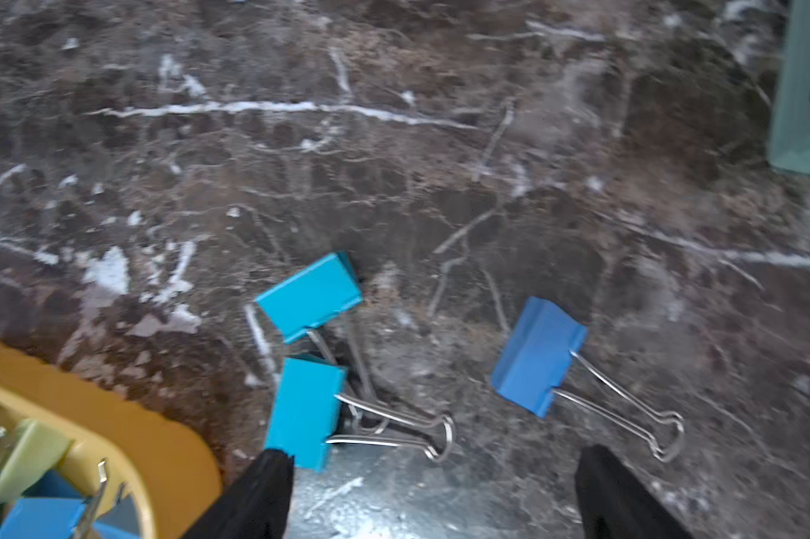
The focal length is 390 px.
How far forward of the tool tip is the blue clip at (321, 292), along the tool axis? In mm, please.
125 millimeters
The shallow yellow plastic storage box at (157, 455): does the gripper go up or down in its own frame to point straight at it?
down
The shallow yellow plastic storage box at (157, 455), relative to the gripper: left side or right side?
left
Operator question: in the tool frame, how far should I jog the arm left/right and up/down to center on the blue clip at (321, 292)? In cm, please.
left by 6.1 centimeters; down by 3.2 centimeters
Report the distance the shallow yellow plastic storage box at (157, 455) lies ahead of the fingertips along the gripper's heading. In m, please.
0.064 meters
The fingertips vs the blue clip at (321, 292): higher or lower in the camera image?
lower
